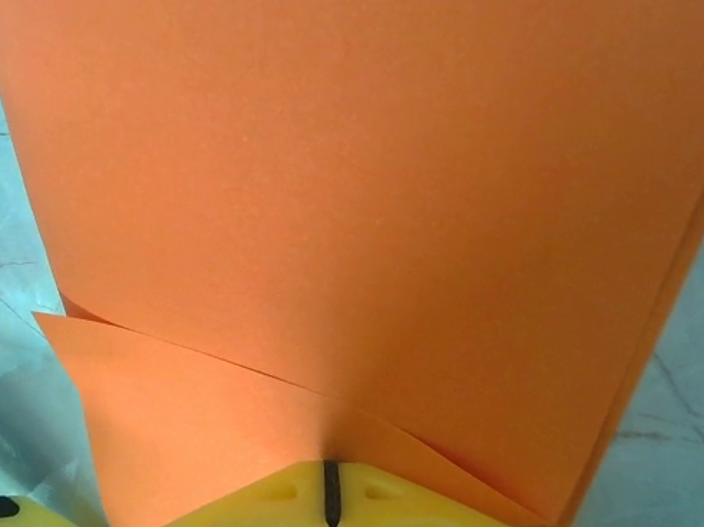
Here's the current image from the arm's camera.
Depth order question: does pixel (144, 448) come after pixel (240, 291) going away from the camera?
yes
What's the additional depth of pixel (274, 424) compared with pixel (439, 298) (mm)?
about 26 mm
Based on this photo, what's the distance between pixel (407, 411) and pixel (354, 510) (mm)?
about 15 mm
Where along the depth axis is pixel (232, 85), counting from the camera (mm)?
about 69 mm
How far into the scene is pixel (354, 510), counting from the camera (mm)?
about 71 mm
